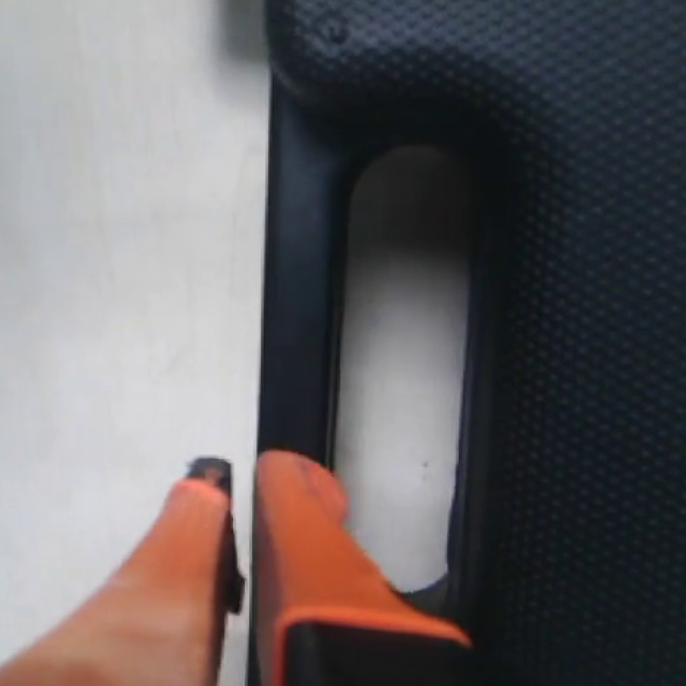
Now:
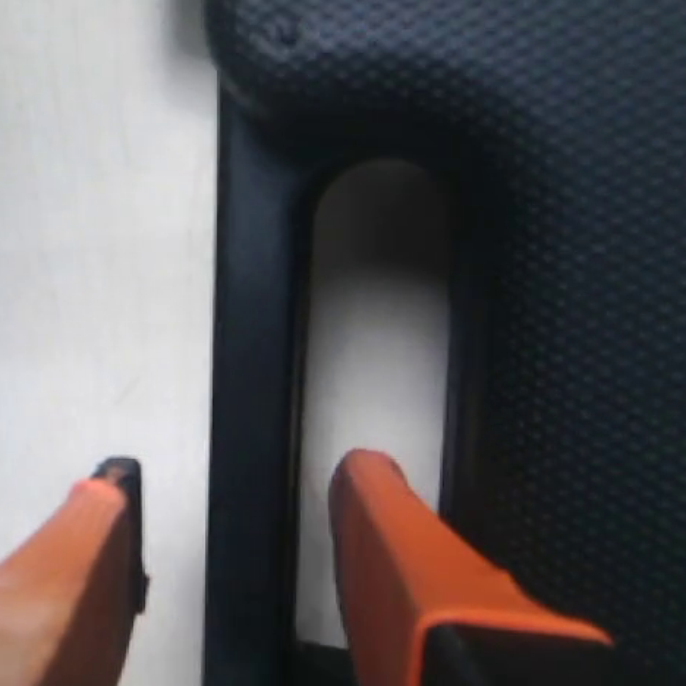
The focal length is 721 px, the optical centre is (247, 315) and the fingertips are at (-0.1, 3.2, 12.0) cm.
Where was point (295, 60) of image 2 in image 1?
[343, 56]
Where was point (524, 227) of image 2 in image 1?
[535, 197]
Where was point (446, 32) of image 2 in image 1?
[472, 30]
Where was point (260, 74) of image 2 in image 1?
[312, 68]
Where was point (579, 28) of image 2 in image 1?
[584, 25]
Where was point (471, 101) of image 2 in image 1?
[492, 88]
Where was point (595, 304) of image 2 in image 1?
[592, 272]
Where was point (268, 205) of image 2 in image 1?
[312, 188]
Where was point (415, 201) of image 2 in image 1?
[441, 186]
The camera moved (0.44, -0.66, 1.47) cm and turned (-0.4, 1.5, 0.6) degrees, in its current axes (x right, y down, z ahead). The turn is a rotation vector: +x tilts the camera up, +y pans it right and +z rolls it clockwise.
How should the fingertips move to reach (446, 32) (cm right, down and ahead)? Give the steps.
Same point in image 1: (472, 30)
Lens distortion: small
Corrected for the turn = (472, 30) rotated by (0.4, -1.5, -0.6) degrees = (449, 24)
Disparity in y = 24 - 32 = -8 px, too small to triangulate
Depth ~ 10.6 cm
Right of the camera = (x - centre x) * depth / focal length = (446 - 247) * 10.6 / 721 = 2.9 cm
Down from the camera = (y - centre y) * depth / focal length = (32 - 315) * 10.6 / 721 = -4.2 cm
From the fingertips = (right, down, depth) - fingertips = (2.9, -4.2, 10.6) - (-0.1, 3.2, 12.0) = (3.0, -7.4, -1.4) cm
If I closed now, would that point be between the fingertips? no
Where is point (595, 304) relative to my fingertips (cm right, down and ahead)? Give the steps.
Same point in image 1: (592, 272)
Lens distortion: small
Corrected for the turn = (592, 272) rotated by (0.4, -1.5, -0.6) degrees = (569, 264)
Disparity in y = 264 - 304 = -40 px
Pixels from centre = 264 - 315 = -51 px
Depth = (focal length * move down - pixels from centre * move ahead) / disparity = (721 * (-0.66) - (-51) * 1.47) / (-40) = (-475.86 - (-74.97)) / (-40) = -400.89 / (-40) = 10.0 cm
Right of the camera = (x - centre x) * depth / focal length = (595 - 247) * 10.0 / 721 = 4.8 cm
Down from the camera = (y - centre y) * depth / focal length = (304 - 315) * 10.0 / 721 = -0.2 cm
From the fingertips = (right, down, depth) - fingertips = (4.8, -0.2, 10.0) - (-0.1, 3.2, 12.0) = (4.9, -3.4, -2.0) cm
If I closed now, would that point be between the fingertips? no
